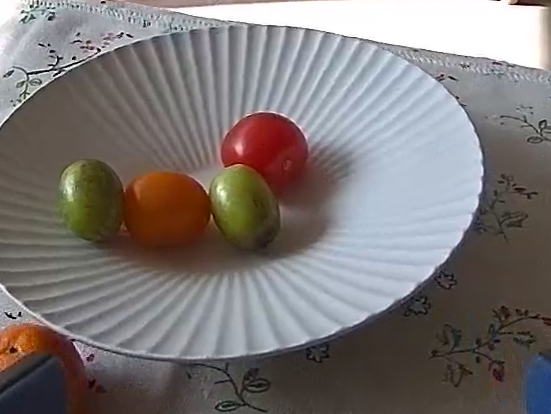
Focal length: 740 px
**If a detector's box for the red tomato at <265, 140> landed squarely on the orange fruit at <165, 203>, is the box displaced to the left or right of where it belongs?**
left

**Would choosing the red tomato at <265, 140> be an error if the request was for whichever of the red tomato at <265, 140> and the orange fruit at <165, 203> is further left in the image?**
yes

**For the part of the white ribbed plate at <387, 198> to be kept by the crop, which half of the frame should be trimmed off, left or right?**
left

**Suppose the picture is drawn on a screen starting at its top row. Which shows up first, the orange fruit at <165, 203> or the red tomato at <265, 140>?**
the red tomato

